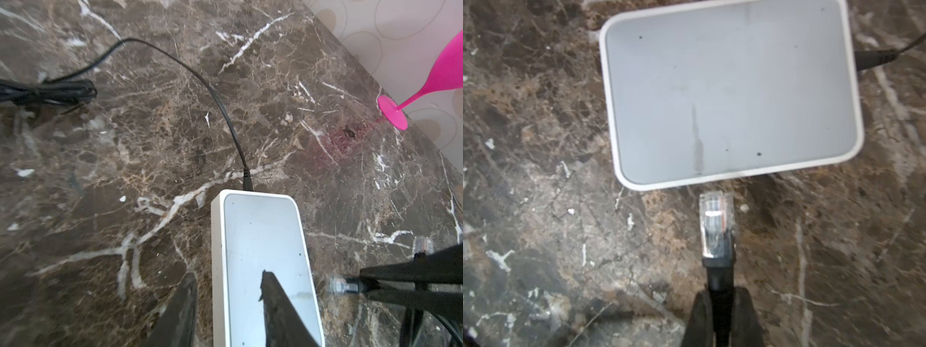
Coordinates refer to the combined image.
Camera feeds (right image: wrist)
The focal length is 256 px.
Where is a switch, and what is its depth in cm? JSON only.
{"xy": [731, 87], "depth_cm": 10.9}
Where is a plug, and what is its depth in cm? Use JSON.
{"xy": [716, 220], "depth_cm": 9.2}
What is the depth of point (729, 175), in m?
0.107
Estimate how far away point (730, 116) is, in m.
0.108
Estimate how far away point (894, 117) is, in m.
0.127
